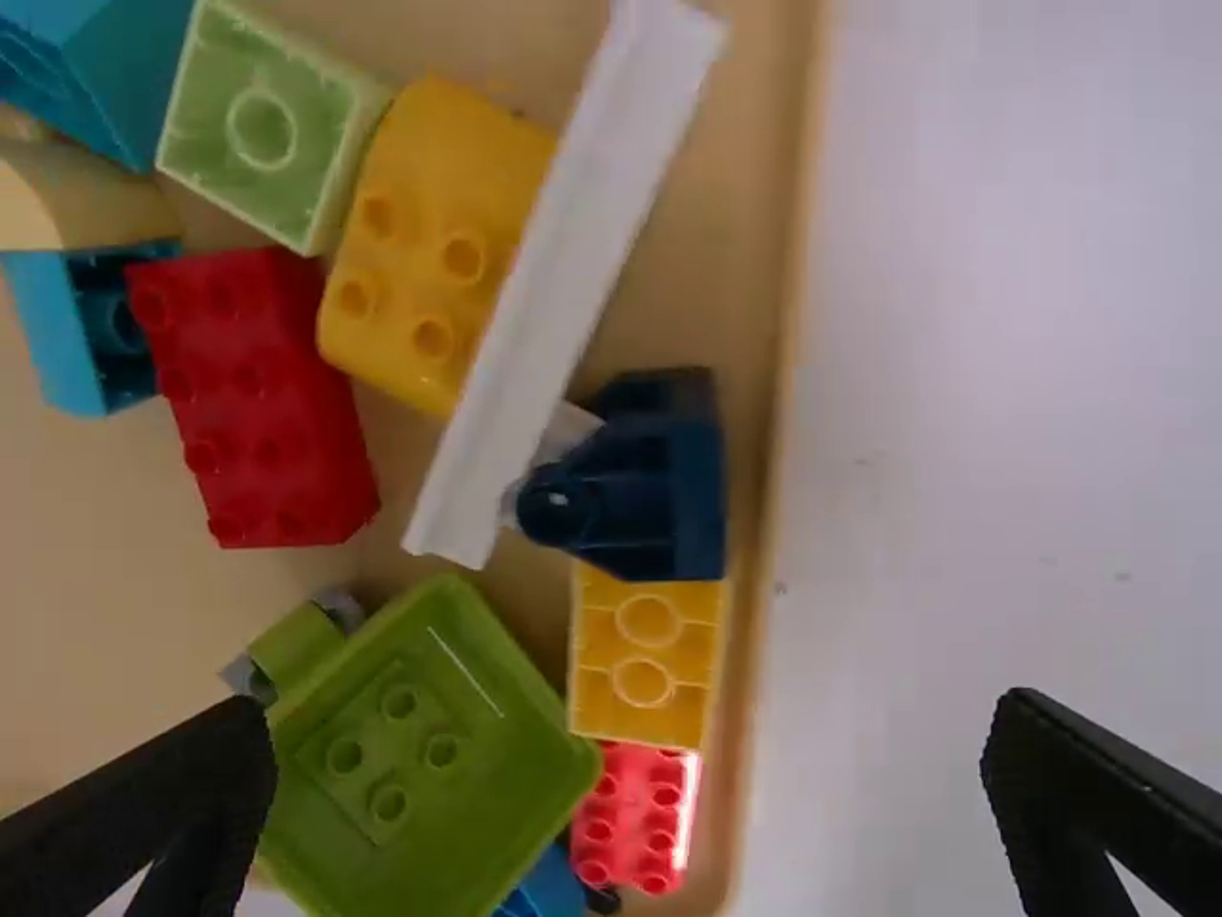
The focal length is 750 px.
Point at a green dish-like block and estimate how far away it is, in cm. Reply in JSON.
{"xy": [421, 746], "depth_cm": 16.8}
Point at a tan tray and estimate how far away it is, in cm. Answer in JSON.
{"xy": [96, 614], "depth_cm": 21.5}
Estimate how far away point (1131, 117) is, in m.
0.131
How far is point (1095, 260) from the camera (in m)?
0.140
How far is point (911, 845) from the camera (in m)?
0.201
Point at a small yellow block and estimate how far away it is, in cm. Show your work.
Position in the image: (648, 660)
Opposite edges: (569, 649), (721, 668)
Size in pixels = √((721 - 569)² + (668 - 649)²) = 153 px
Physical size ≈ 3.3 cm
Distance from the camera = focal length × physical size / size in pixels = 750 × 3.3 / 153 = 16.2 cm
